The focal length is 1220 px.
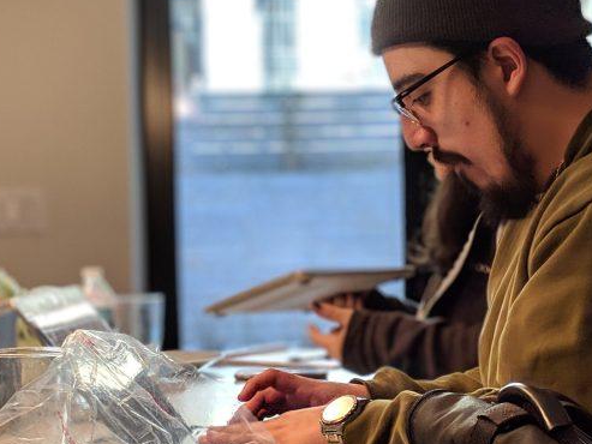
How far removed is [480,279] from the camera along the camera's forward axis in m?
2.26

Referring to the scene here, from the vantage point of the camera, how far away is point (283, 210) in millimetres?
3700

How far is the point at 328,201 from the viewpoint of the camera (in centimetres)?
369

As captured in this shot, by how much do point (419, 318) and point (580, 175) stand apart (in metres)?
1.25

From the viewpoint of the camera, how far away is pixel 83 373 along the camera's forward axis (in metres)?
1.06

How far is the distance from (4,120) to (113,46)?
0.36 meters

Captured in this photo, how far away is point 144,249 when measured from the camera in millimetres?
3515

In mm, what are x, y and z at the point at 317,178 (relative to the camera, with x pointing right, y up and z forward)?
(66, 132, 3692)

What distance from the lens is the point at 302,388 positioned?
1.37 meters

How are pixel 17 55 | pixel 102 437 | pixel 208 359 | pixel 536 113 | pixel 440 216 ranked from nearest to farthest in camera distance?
pixel 102 437 → pixel 536 113 → pixel 208 359 → pixel 440 216 → pixel 17 55

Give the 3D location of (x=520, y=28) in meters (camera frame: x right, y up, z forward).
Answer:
(0.23, 0.20, 1.24)

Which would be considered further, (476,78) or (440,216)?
(440,216)

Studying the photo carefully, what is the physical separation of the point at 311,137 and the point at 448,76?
2392 millimetres

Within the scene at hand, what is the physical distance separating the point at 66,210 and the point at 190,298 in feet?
1.70

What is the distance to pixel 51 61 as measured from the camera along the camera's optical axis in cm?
329

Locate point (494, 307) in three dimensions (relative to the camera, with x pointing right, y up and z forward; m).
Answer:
(0.21, -0.09, 1.26)

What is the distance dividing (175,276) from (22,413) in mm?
2532

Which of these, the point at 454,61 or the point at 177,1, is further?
the point at 177,1

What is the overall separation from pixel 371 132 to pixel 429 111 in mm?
2343

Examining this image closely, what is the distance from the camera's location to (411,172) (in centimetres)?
357

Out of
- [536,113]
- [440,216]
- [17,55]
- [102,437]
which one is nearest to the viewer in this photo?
[102,437]

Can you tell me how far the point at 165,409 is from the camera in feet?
3.65

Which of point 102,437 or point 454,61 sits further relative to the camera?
point 454,61
